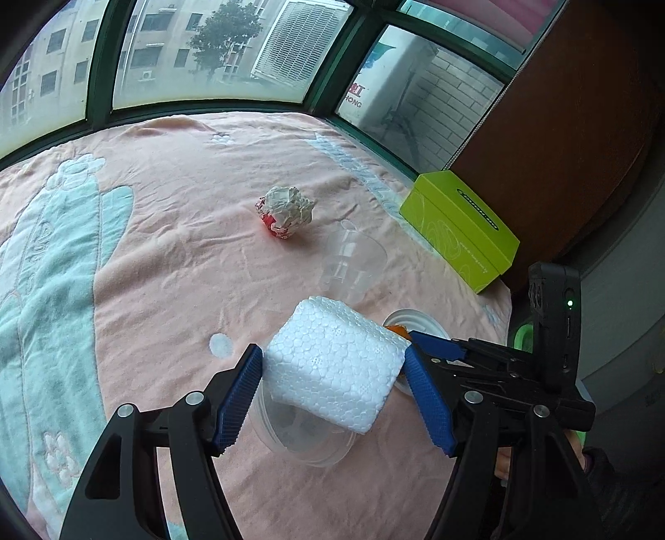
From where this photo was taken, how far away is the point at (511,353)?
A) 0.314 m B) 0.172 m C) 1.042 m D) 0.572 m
B
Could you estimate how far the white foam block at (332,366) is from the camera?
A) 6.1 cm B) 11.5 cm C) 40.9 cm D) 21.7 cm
B
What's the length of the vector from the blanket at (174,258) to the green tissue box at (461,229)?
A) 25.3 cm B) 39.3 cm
B
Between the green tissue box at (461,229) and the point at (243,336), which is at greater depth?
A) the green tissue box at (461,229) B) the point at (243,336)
A
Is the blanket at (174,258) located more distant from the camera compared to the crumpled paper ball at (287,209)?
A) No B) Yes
A
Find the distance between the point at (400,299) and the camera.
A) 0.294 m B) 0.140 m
A
